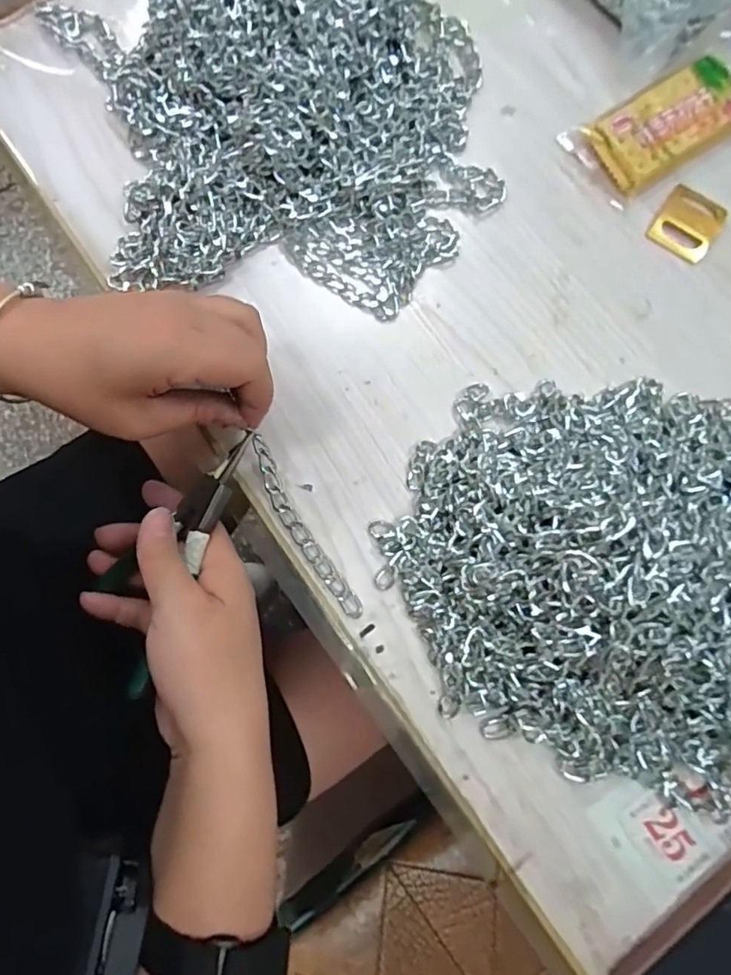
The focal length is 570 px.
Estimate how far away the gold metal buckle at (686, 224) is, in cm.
38.1
